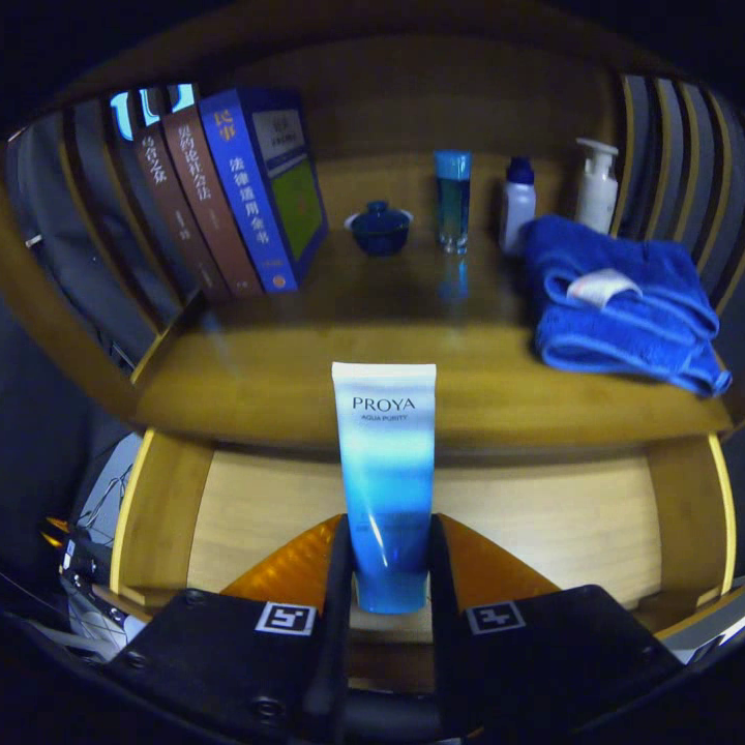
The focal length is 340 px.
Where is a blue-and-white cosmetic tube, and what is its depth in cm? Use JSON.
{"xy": [385, 466], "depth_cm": 13.1}
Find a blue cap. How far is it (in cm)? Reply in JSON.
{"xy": [520, 170], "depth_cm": 24.4}
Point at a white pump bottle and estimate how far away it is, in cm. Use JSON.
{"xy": [597, 186], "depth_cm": 24.3}
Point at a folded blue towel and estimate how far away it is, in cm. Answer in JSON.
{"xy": [618, 300], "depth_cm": 18.9}
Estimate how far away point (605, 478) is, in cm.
27.6
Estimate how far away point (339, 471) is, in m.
0.319
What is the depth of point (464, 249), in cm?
34.8
